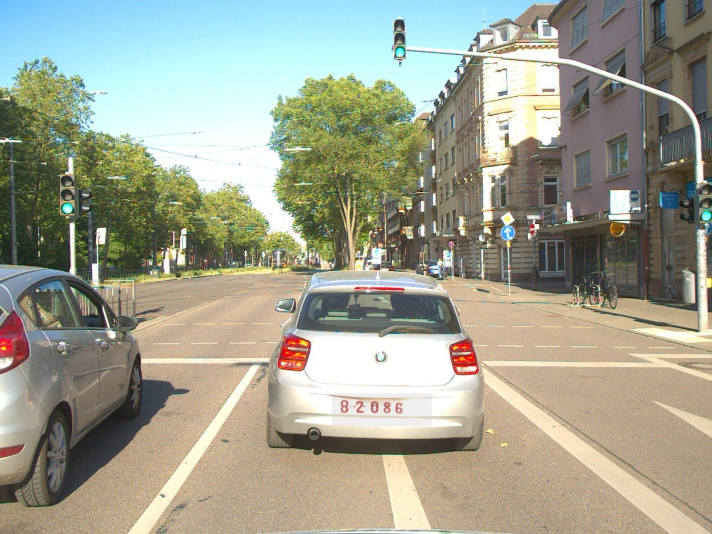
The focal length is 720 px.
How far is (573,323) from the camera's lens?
18094mm

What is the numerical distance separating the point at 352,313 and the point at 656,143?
2260 cm

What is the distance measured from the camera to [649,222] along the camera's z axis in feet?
84.9

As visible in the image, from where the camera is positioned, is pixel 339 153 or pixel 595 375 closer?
pixel 595 375

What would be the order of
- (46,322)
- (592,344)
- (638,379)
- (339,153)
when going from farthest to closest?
(339,153)
(592,344)
(638,379)
(46,322)

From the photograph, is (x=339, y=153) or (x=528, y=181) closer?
(x=528, y=181)

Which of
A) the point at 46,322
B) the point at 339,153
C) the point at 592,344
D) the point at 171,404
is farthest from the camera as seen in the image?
the point at 339,153

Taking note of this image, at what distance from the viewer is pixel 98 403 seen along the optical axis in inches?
212

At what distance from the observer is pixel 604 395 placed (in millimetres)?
8491

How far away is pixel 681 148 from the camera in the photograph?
22199 millimetres

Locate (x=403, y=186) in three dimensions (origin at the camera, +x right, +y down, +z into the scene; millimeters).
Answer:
(4283, -6996, 65077)

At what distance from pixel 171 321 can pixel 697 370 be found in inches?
479

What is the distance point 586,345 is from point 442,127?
2359 inches

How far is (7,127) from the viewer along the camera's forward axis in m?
52.2

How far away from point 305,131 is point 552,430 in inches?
2264

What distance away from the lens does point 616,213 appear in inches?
1157

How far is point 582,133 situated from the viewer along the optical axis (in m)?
32.5

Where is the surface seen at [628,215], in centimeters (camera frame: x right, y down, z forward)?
(985, -179, 2595)

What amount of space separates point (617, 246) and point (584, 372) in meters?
20.5

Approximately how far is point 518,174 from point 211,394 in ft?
144

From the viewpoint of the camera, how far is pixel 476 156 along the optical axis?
179ft

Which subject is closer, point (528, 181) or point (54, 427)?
point (54, 427)

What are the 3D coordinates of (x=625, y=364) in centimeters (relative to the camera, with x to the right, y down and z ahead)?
(410, 141, 1094)
